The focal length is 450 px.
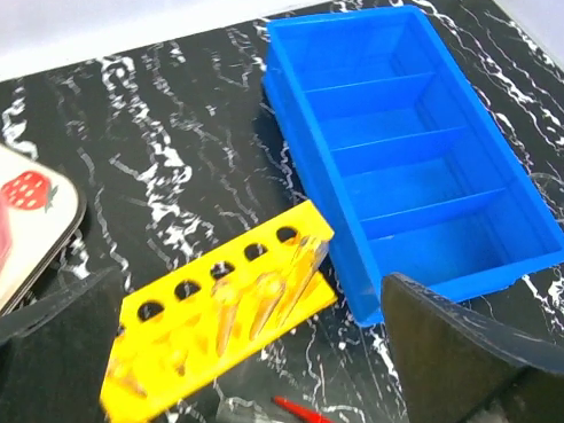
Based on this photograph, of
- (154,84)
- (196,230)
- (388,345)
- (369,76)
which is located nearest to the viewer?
(388,345)

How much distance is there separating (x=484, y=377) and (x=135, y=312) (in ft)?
0.939

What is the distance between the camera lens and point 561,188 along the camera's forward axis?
565 mm

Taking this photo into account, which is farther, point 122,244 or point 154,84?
point 154,84

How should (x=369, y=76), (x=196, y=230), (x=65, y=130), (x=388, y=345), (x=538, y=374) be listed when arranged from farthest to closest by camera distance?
(x=369, y=76), (x=65, y=130), (x=196, y=230), (x=388, y=345), (x=538, y=374)

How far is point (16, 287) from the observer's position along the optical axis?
39.7cm

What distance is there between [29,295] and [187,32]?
0.393m

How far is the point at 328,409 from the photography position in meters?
0.400

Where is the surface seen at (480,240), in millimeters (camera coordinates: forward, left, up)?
(504, -220, -32)

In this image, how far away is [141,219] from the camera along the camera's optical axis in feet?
1.516

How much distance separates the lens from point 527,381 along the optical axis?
73 mm

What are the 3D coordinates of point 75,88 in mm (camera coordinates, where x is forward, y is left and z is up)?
(532, 251, 149)

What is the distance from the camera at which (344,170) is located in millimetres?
505

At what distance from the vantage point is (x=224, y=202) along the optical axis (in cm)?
48.7

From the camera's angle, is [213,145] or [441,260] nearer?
[441,260]

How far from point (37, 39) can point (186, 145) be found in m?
0.226

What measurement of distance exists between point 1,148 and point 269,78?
1.023 feet

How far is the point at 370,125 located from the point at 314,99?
0.302 feet

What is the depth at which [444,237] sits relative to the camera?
1.637 feet

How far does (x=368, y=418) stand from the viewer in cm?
40.1

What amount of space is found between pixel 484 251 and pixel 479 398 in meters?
0.450

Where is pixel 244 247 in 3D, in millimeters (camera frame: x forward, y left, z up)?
(367, 31, -29)

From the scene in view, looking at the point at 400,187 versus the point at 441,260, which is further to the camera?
the point at 400,187
